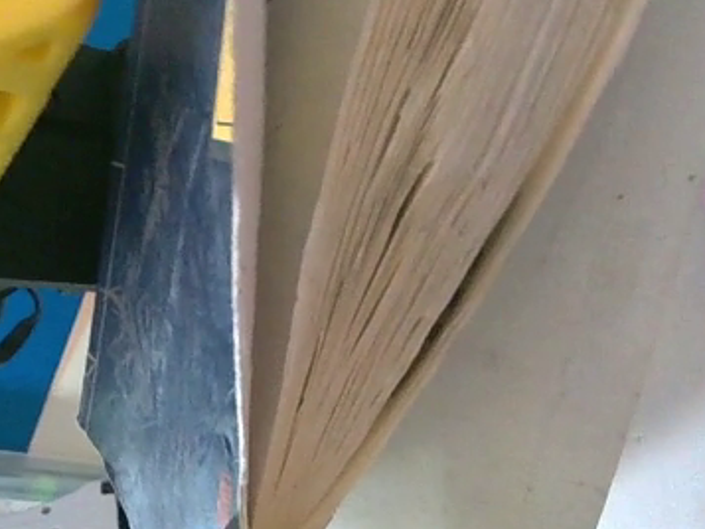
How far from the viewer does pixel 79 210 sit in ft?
0.611

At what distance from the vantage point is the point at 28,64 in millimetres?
121

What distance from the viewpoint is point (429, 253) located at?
85 millimetres

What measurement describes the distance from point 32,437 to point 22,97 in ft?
2.347

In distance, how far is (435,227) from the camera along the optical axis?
0.279ft

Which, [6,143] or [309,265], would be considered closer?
[309,265]

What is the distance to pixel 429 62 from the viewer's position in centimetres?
7.9

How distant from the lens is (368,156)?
7.9cm

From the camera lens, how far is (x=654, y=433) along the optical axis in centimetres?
34.4

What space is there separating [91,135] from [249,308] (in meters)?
0.127

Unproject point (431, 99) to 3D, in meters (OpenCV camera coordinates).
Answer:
(0.008, -0.016, 0.080)

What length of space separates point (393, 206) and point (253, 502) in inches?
1.39

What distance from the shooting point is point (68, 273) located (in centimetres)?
18.4

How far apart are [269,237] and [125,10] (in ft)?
1.801

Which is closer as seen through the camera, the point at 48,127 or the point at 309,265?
the point at 309,265

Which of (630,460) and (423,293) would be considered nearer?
(423,293)

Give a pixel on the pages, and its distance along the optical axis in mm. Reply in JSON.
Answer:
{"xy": [486, 87], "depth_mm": 82}

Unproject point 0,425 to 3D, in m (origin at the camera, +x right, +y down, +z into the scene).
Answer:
(-0.352, 0.161, 0.732)

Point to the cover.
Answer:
[180, 226]
